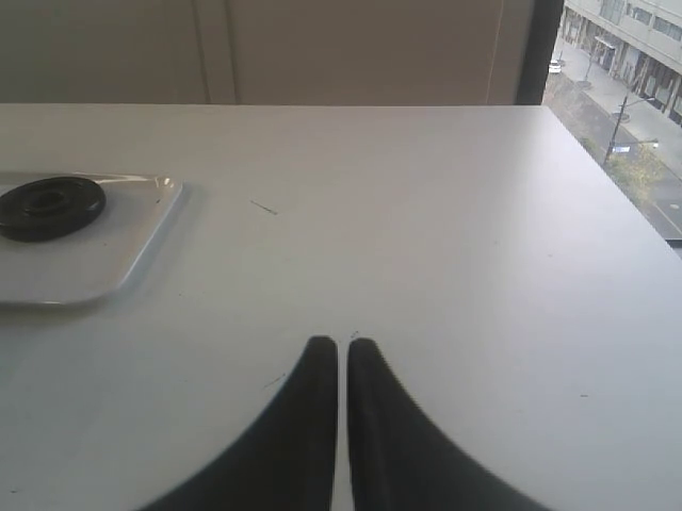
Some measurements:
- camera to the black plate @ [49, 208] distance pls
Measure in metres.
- 0.459 metres
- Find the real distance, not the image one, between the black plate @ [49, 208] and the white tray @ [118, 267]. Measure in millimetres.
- 104 millimetres
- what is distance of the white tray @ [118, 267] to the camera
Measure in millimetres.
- 412 millimetres
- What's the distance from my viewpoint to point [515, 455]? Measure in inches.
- 10.6 inches
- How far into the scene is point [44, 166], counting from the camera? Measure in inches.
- 22.3 inches
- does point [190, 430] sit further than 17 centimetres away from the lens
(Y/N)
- Y
